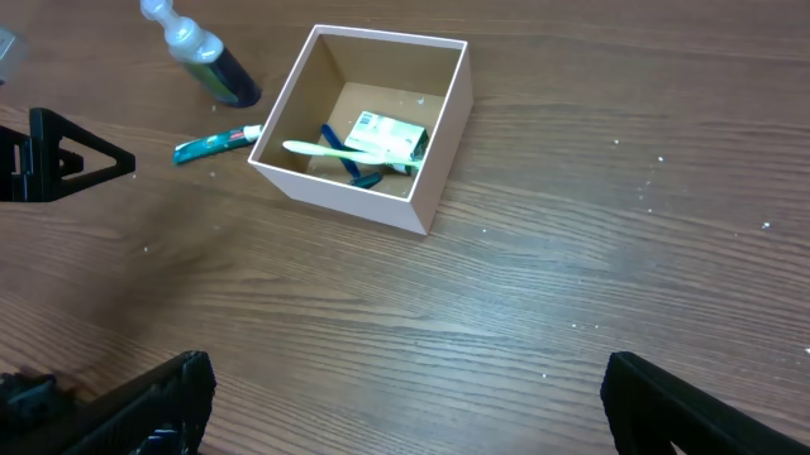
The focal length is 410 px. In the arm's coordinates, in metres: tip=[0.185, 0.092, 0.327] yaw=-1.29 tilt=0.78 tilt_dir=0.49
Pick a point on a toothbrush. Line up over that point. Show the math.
Toothbrush: at (301, 147)
Going straight down, the gripper lands at: (469, 370)
Gap right in the image: about -0.178 m
Gap up in the image: about 0.242 m
Image right, in the arm's axes = (cos(yaw), sin(yaw)) = (cos(-1.29), sin(-1.29)) = (0.277, -0.961)
Image up, in the arm's axes = (-sin(yaw), cos(yaw)) = (0.961, 0.277)
Move = gap right * image right + gap up * image up = -0.178 * (0.277, -0.961) + 0.242 * (0.961, 0.277) = (0.183, 0.238) m
Goal = tip + move = (0.185, 0.092) + (0.183, 0.238) = (0.368, 0.330) m
Distance to move = sqrt(0.183^2 + 0.238^2) = 0.300 m
Lined up before moving (within 0.02 m)? 0.300 >= 0.02, so no
